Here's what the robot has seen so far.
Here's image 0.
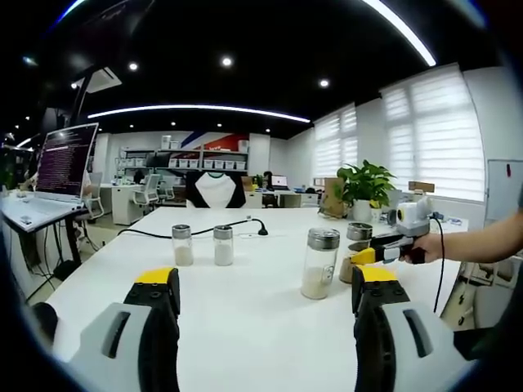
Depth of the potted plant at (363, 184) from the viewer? 83 centimetres
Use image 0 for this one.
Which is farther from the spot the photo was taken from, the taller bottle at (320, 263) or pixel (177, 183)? pixel (177, 183)
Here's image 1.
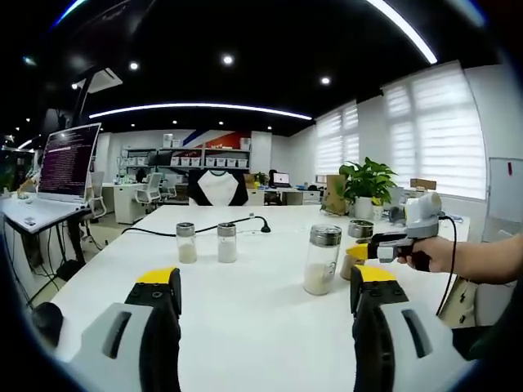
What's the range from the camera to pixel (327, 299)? 24 centimetres
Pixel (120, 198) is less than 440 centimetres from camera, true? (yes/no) yes
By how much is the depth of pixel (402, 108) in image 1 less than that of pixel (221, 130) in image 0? 340 centimetres
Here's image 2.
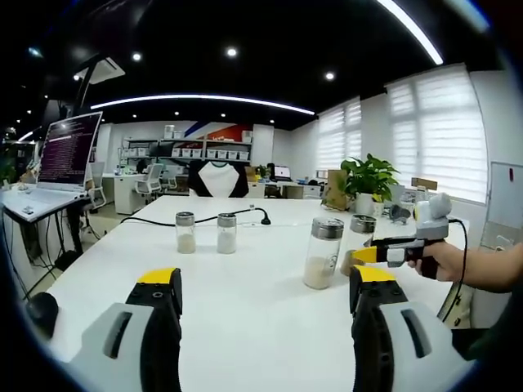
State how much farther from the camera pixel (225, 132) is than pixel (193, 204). 426 centimetres
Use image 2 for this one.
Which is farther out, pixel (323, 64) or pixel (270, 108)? pixel (270, 108)
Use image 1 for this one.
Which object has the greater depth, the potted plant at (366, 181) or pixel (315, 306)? the potted plant at (366, 181)
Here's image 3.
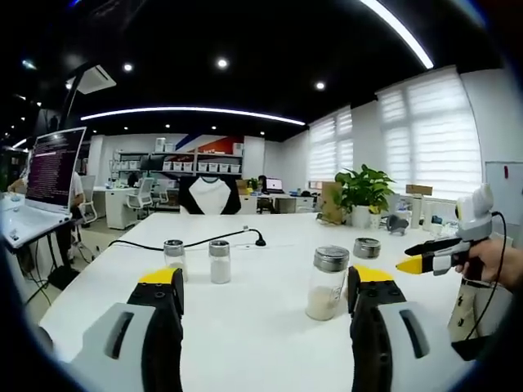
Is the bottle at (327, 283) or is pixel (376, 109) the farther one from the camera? pixel (376, 109)
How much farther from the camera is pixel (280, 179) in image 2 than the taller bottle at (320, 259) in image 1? 327 centimetres
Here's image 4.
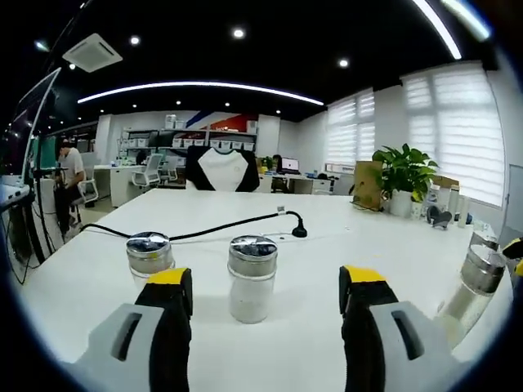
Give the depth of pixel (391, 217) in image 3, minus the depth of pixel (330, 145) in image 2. -291 centimetres
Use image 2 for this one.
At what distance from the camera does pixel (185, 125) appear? 479 centimetres
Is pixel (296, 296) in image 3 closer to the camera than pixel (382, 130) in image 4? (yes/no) yes
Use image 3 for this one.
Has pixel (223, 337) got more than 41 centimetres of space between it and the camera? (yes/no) no
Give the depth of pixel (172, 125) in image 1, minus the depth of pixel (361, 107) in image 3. 208 centimetres
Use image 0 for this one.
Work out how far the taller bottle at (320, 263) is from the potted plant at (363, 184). 75 centimetres
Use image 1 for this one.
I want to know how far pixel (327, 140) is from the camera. 379 centimetres
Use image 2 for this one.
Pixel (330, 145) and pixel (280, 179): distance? 146 centimetres
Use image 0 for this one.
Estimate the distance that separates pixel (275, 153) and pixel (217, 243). 548 centimetres
